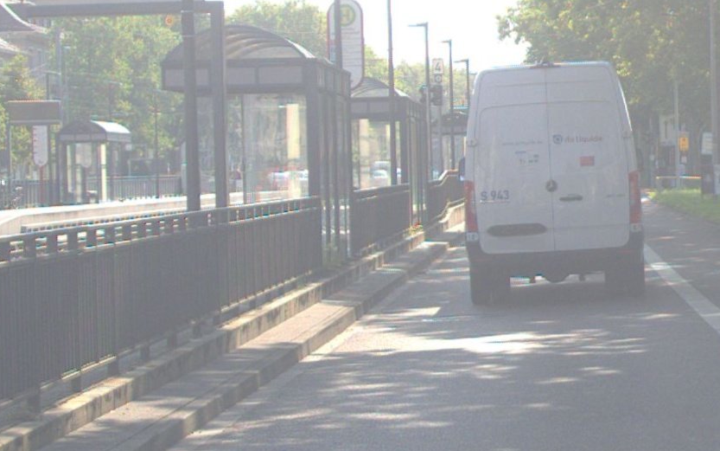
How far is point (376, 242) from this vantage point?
40.3 meters

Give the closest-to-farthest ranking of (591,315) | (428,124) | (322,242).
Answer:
(591,315) → (322,242) → (428,124)

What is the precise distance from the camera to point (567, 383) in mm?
20821

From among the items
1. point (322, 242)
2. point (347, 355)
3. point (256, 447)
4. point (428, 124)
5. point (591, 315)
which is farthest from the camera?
point (428, 124)

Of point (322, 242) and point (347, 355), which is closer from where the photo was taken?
point (347, 355)

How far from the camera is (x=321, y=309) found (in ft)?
99.2

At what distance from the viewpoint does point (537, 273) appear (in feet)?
108

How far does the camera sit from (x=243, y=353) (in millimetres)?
23322

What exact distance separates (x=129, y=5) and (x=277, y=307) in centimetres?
308

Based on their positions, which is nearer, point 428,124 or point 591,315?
point 591,315

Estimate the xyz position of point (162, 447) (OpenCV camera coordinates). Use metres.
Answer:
(-1.03, 1.15, 15.55)

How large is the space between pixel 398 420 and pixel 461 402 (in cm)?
154

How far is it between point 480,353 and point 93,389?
7680 millimetres

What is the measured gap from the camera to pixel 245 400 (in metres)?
19.2

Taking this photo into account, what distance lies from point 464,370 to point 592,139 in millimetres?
9444

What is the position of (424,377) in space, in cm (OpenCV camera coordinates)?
(48, 111, 2173)

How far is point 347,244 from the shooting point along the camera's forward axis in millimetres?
35364

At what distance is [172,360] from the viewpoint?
20.2 metres

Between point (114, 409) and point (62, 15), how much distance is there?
10.1 m

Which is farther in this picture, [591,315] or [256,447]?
[591,315]

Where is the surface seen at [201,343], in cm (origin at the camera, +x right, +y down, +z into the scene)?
(-117, 87, 2204)

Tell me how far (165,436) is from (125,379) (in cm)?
246

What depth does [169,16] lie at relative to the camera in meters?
26.6
